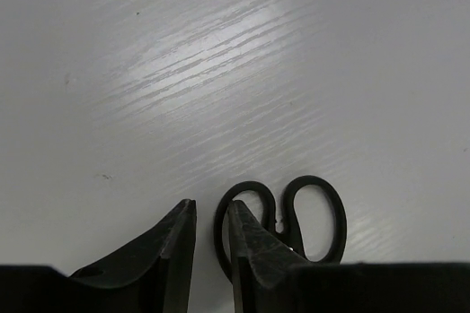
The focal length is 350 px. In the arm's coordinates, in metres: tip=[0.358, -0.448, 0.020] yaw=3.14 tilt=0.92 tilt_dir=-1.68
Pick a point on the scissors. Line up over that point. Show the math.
Scissors: pixel (291, 238)
Going straight down, the gripper lands at: (209, 205)
Error right in the picture ~ 0.034 m
Error up in the picture ~ -0.015 m
Picture right, in the arm's axes = (cos(yaw), sin(yaw)) = (cos(3.14), sin(3.14)) = (-1.000, 0.002)
Picture up, in the arm's axes = (-sin(yaw), cos(yaw)) = (-0.002, -1.000)
Move = error right * picture right + error up * picture up = 0.034 * (-1.000, 0.002) + (-0.015) * (-0.002, -1.000) = (-0.034, 0.015) m
Target = tip + move = (0.358, -0.448) + (-0.034, 0.015) = (0.324, -0.433) m
Length of the move = sqrt((-0.034)**2 + 0.015**2) = 0.037 m
Lined up before moving (within 0.02 m)? 0.037 >= 0.02, so no
